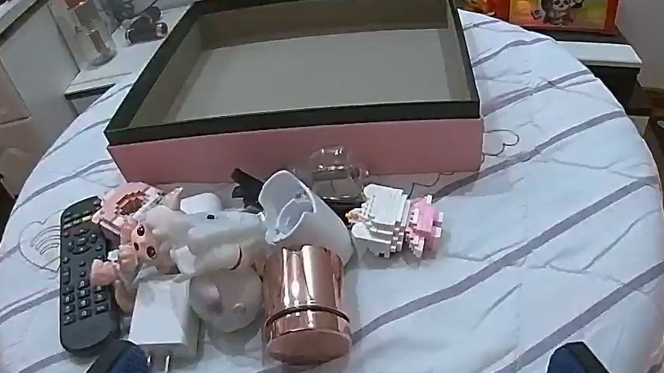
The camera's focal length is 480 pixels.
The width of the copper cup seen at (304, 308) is 4.0 centimeters.
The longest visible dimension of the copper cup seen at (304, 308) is 6.2 centimeters.
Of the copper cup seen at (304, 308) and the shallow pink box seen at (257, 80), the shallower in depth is the copper cup.
